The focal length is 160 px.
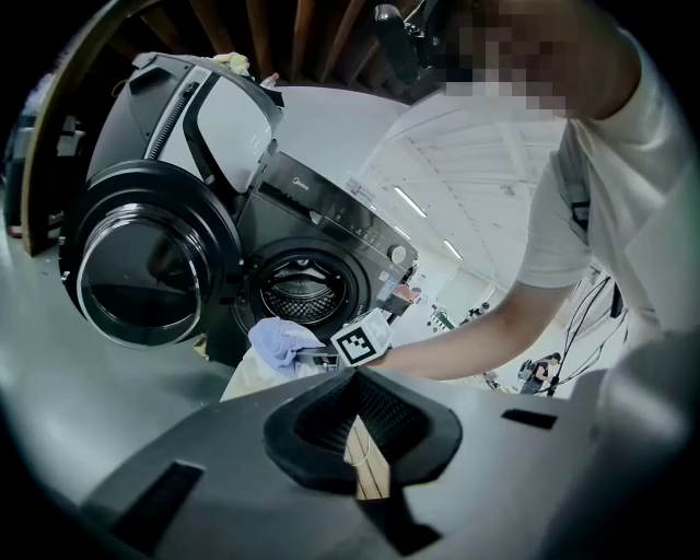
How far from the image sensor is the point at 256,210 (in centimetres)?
38.2

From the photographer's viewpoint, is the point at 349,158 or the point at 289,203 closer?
the point at 289,203

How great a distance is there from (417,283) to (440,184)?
3.956 m

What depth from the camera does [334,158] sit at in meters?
1.470

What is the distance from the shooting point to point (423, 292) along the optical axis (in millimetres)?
5804

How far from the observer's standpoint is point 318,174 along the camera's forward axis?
1.281 ft

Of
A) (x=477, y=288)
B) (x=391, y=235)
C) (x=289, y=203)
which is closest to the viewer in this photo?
(x=289, y=203)

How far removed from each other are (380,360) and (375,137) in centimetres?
216.4

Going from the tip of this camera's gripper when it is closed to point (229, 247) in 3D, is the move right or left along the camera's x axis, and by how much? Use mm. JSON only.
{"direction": "left", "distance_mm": 301}

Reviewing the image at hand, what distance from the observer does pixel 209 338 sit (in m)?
0.508

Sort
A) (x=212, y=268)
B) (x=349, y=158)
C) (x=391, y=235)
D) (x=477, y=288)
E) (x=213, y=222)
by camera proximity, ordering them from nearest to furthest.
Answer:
(x=213, y=222) < (x=212, y=268) < (x=391, y=235) < (x=349, y=158) < (x=477, y=288)

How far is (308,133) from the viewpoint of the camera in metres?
1.253

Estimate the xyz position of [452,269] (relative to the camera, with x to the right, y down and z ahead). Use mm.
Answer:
(3658, -556, 5531)

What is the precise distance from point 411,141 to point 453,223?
2314mm

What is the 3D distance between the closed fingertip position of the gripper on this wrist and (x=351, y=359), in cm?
16.2

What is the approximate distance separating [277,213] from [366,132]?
182.0 cm

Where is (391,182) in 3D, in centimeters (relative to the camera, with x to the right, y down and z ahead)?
(94.1, -251.9, 362.0)

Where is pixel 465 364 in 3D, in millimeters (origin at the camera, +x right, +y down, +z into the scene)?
(172, 122, 209)

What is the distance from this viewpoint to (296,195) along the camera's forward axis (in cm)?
39.7

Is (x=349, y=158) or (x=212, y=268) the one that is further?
(x=349, y=158)

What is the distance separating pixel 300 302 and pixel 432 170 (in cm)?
307.3

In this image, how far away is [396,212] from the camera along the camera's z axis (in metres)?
4.878

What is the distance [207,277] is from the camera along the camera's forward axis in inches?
12.28

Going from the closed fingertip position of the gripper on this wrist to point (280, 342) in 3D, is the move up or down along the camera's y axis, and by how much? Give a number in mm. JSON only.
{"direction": "down", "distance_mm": 59}

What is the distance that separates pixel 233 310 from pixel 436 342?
58.4cm

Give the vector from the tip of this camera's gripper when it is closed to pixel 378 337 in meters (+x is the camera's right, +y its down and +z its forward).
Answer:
(0.035, 0.032, 0.149)

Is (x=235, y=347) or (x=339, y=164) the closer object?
(x=235, y=347)
